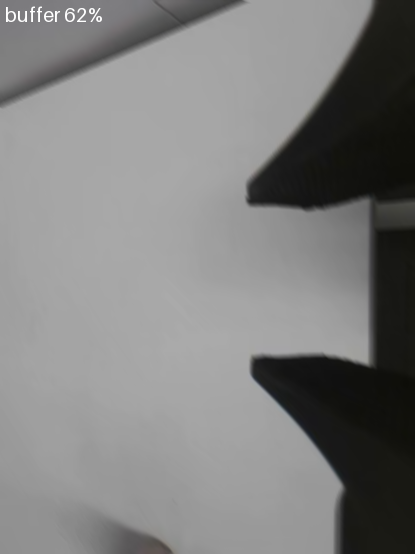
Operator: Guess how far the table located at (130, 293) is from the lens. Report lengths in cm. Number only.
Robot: 48.5
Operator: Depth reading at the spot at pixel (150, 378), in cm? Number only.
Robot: 46.2
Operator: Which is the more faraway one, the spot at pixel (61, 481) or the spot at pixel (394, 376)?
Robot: spot at pixel (61, 481)
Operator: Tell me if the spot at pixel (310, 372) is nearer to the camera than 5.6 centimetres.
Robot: no
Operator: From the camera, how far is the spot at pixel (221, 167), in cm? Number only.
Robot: 41.5
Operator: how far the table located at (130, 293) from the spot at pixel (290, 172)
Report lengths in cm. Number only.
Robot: 40.5
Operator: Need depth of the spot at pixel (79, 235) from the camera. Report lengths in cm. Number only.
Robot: 54.3
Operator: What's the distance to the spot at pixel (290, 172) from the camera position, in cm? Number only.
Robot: 9.3
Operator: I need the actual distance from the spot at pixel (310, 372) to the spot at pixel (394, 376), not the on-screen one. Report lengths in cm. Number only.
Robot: 1.9
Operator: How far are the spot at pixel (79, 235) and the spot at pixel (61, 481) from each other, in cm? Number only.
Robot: 31.4
